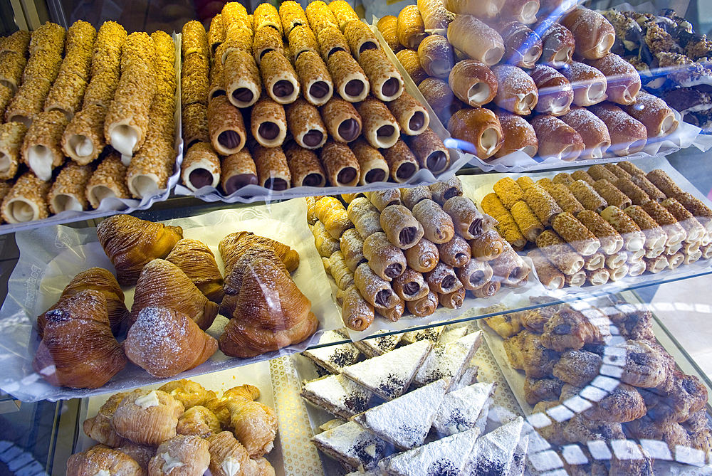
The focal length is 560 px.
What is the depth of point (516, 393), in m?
0.818
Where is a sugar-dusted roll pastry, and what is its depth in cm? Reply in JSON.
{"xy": [478, 130], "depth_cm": 57.1}
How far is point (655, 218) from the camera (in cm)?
73.6
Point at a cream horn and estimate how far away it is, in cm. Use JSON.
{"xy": [482, 43], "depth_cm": 58.7}
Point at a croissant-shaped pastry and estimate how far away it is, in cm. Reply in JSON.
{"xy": [267, 312], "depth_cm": 57.4}
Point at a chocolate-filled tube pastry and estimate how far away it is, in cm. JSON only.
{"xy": [226, 127], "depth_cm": 50.8}
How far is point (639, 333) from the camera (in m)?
0.858
